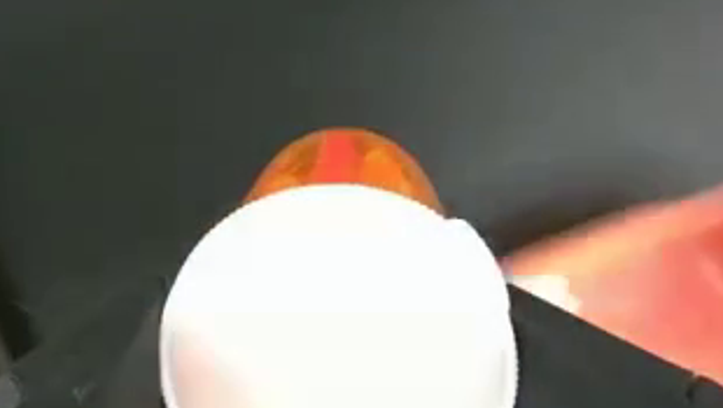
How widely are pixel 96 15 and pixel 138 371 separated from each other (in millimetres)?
251

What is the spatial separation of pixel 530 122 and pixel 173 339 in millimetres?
233

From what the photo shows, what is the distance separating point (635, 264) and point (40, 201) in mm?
241

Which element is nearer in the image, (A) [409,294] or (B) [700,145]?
(A) [409,294]

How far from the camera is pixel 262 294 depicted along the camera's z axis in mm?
105

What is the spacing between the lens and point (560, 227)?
31.6 cm

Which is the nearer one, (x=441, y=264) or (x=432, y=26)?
(x=441, y=264)

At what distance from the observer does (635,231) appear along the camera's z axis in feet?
0.825

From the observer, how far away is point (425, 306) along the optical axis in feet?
0.346

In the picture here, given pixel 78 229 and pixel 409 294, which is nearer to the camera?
pixel 409 294

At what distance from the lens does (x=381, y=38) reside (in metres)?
0.307

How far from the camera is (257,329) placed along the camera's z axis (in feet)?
0.346

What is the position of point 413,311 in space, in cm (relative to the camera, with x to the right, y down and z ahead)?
(0.7, 1.5, 10.6)

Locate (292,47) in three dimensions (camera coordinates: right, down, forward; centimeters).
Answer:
(-2.9, -6.4, 30.4)

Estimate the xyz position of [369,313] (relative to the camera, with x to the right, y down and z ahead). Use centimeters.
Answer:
(0.1, 1.5, 10.6)

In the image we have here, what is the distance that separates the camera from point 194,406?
10.7cm

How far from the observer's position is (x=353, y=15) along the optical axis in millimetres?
305

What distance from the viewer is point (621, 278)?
313mm

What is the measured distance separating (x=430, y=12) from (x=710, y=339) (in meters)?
0.169

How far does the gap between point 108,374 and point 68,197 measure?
249 mm

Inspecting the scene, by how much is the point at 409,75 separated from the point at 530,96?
0.049 m
